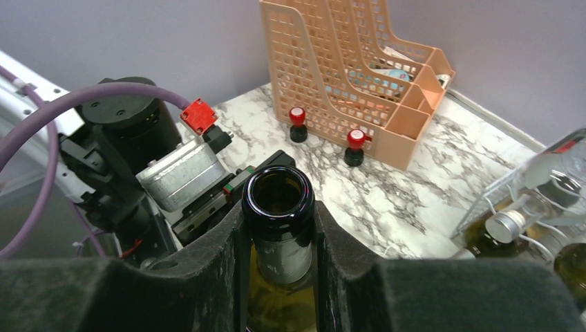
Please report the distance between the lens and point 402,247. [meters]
0.508 metres

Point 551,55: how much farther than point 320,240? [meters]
0.456 metres

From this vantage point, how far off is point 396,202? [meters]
0.563 metres

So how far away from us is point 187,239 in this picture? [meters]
0.218 metres

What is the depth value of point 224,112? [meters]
0.756 metres

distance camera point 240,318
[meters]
0.101 metres

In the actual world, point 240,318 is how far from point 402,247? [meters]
0.462 metres

